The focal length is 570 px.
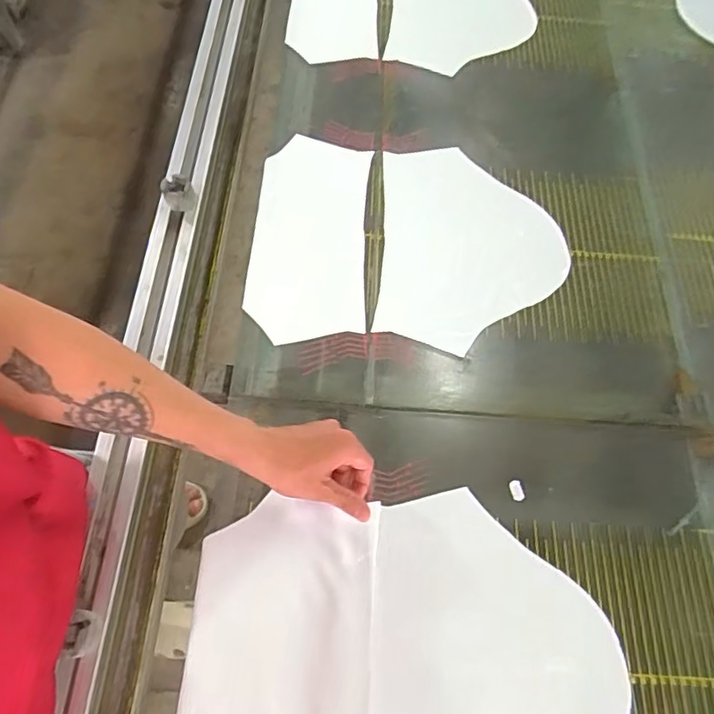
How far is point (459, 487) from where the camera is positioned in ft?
1.96

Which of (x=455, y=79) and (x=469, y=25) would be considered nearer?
(x=455, y=79)

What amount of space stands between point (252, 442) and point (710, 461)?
495 millimetres

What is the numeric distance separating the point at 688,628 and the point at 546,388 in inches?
10.63

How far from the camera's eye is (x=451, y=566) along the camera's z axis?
0.56 m

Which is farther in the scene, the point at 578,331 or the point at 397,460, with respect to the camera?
the point at 578,331

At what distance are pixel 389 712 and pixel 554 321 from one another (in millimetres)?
457

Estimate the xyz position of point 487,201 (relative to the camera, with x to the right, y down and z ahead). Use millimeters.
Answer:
(176, -209, 761)

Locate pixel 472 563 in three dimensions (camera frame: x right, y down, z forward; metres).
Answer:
(0.115, 0.205, 0.562)

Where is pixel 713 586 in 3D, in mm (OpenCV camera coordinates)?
(358, 231, 568)

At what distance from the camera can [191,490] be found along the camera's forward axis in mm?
1290

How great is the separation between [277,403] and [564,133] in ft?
1.92

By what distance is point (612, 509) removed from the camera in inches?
23.26

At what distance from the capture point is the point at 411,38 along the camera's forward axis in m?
1.16

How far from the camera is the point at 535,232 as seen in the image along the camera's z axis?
0.74 m

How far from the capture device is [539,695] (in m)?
0.51

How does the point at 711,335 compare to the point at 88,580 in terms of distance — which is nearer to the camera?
the point at 88,580

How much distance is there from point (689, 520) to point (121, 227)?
158.5 cm

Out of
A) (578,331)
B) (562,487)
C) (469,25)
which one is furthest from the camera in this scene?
(469,25)

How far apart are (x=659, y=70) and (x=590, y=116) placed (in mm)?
154

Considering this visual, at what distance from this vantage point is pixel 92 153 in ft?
5.47

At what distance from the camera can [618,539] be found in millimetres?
581

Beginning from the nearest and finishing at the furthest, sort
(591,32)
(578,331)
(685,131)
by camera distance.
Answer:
(578,331), (685,131), (591,32)
